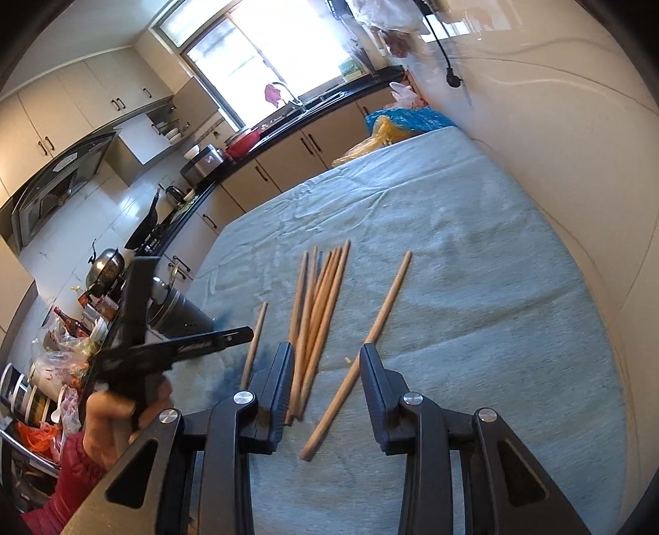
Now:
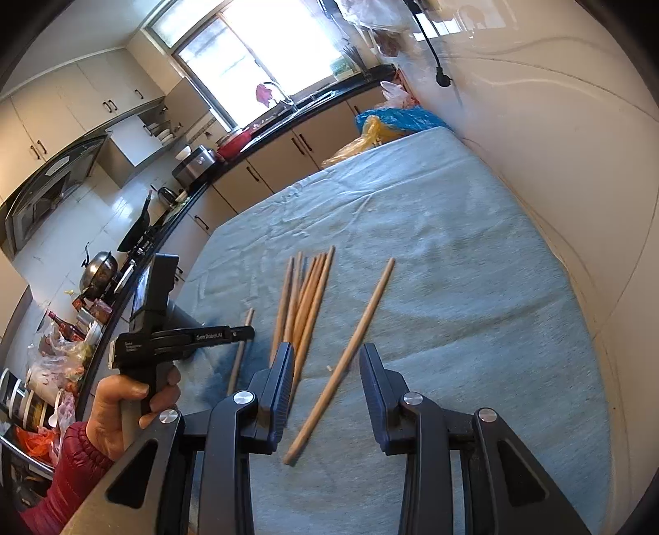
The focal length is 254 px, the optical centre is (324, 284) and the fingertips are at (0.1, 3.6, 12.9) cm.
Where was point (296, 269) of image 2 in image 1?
[311, 263]
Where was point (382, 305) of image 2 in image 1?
[401, 297]
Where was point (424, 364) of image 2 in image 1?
[445, 353]
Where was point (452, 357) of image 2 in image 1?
[473, 346]
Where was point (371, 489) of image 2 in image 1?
[392, 483]
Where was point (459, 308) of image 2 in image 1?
[477, 298]
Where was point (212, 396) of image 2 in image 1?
[223, 391]
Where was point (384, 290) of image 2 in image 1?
[402, 282]
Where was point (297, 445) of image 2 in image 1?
[314, 439]
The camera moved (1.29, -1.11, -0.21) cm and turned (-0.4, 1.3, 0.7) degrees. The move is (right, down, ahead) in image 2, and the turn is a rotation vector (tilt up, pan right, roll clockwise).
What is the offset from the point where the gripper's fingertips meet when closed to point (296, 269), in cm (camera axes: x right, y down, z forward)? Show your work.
Match in image 1: (311, 263)
Lens distortion: small
Without the rotation = (311, 263) rotated by (0.4, -1.3, -0.7) degrees = (305, 261)
Parallax in x = 305 − 296 = 9 px, too small to triangulate
Estimated depth ≈ 36.4 cm
Right of the camera = (x − centre x) × depth ÷ focal length = (296 − 324) × 36.4 ÷ 254 = -4.0 cm
Down from the camera = (y − centre y) × depth ÷ focal length = (269 − 284) × 36.4 ÷ 254 = -2.1 cm
From the fingertips = (right, down, depth) − fingertips = (-4.0, -2.1, 36.4) − (0.1, 3.6, 12.9) = (-4.1, -5.7, 23.5) cm
Between the fingers? no
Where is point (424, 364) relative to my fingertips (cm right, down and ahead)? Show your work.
Match in image 1: (445, 353)
Lens distortion: too large to triangulate
Estimated depth ≈ 18.7 cm
Right of the camera ≈ 8.1 cm
Down from the camera ≈ 6.5 cm
From the fingertips = (right, down, depth) − fingertips = (8.1, 6.5, 18.7) − (0.1, 3.6, 12.9) = (8.0, 2.9, 5.8) cm
Between the fingers? no
